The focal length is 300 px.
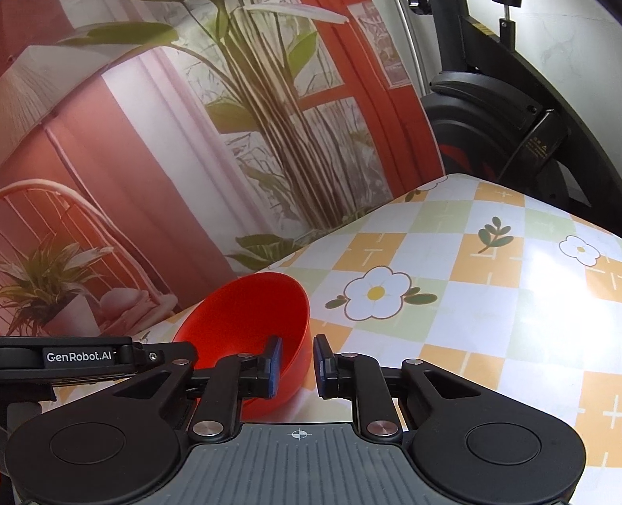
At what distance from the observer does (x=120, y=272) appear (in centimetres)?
41.1

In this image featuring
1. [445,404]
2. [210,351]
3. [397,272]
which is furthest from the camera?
[397,272]

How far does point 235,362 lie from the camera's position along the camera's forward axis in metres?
0.090

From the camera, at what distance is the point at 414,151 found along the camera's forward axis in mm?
437

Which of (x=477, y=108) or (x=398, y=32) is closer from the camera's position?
(x=477, y=108)

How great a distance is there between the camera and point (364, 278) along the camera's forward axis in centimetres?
24.8

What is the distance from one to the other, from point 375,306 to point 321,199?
26.5cm

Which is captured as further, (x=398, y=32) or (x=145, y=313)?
(x=398, y=32)

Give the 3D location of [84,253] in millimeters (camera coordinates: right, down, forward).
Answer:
(-356, -4, 368)

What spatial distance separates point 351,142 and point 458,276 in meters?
0.282

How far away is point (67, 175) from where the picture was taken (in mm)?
303

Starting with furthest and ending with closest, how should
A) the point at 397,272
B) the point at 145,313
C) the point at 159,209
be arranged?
the point at 145,313, the point at 159,209, the point at 397,272

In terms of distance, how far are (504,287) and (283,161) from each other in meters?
0.330

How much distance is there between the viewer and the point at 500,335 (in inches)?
6.05

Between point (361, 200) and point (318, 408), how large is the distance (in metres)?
0.352

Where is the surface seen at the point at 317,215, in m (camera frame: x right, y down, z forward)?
(0.011, -0.058, 0.462)

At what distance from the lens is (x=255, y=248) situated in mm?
458

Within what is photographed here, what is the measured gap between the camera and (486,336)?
0.158 m

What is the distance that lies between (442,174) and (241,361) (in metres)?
0.478

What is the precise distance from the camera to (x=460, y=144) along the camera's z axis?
494mm

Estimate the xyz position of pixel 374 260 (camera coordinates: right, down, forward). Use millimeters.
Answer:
(57, 7, 260)

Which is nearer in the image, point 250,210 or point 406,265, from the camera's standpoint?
point 406,265

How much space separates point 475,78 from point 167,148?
0.486 m
